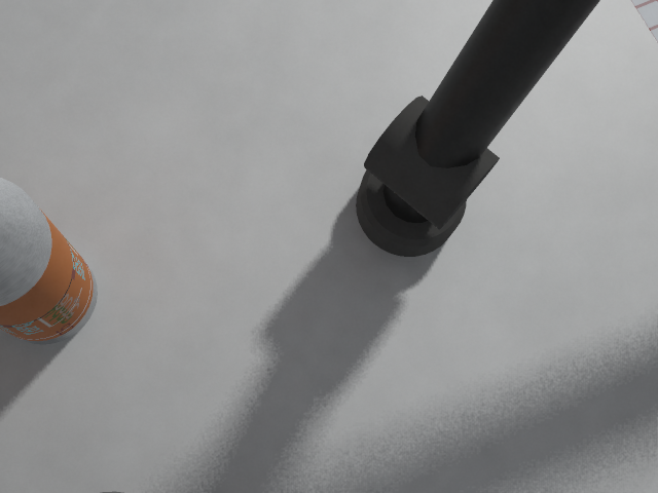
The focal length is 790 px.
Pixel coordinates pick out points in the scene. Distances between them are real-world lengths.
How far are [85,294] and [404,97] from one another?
0.917 ft

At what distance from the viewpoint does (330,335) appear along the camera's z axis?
1.832ft

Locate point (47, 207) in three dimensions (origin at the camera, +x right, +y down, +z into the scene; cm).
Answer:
(-20.2, -2.8, 56.8)

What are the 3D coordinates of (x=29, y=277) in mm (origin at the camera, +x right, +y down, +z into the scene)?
(-158, 16, 416)

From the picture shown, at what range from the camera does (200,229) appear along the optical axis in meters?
0.572

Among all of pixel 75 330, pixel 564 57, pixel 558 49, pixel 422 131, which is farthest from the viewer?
pixel 564 57

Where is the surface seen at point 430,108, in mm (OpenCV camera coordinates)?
(59, -80, 459)

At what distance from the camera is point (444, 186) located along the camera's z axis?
1.548 ft

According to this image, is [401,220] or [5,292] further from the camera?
[401,220]

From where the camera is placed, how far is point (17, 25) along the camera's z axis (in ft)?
1.985

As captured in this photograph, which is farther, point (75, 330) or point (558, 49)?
point (75, 330)

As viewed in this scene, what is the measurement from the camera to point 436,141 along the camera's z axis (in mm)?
460

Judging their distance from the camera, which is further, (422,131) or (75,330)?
(75,330)

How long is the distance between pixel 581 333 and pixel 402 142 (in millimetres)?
211

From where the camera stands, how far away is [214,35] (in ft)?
2.019

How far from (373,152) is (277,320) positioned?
0.147m

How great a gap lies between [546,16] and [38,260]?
0.936 ft

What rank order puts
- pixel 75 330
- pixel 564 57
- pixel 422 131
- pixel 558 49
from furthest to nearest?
pixel 564 57, pixel 75 330, pixel 422 131, pixel 558 49

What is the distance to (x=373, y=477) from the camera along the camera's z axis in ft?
1.753

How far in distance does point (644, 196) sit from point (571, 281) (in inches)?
3.66

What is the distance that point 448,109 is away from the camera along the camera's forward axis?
442 mm

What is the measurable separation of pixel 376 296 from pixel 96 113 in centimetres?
24.9

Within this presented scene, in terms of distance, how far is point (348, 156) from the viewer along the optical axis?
59.6cm
